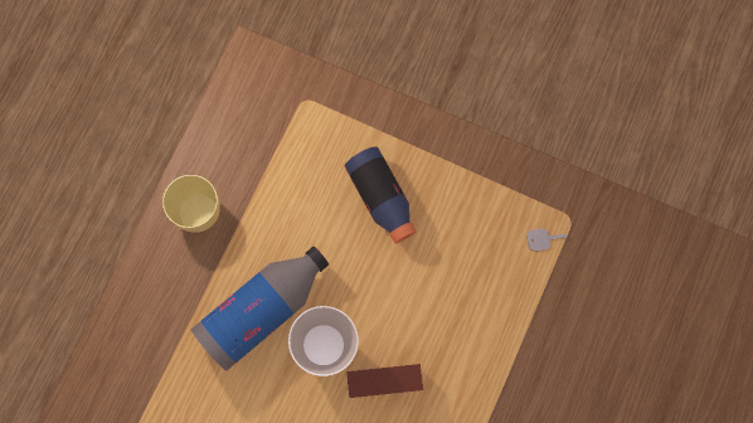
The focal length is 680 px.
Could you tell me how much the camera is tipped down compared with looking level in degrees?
75°
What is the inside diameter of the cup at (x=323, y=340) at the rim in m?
0.074 m
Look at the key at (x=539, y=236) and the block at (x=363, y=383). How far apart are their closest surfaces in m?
0.204 m
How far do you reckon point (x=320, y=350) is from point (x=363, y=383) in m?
0.069 m
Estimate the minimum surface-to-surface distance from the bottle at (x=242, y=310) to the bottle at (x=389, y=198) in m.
0.079 m
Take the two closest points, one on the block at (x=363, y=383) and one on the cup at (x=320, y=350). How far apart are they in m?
0.012 m
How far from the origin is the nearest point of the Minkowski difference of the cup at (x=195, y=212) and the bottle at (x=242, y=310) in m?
0.084 m
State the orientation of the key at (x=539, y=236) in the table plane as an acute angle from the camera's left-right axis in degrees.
9°
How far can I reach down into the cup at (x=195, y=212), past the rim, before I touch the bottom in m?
0.053 m
